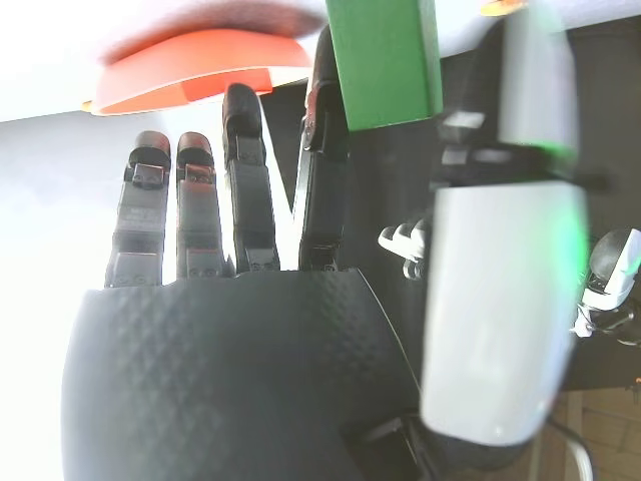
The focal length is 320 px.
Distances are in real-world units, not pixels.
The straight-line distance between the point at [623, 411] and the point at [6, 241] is 241.1 cm.
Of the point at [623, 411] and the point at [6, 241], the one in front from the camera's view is the point at [6, 241].
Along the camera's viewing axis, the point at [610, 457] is 155.0 cm out.
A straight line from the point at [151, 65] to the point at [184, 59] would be 2.0 cm long.
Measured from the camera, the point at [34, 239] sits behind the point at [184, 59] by 19.5 cm.
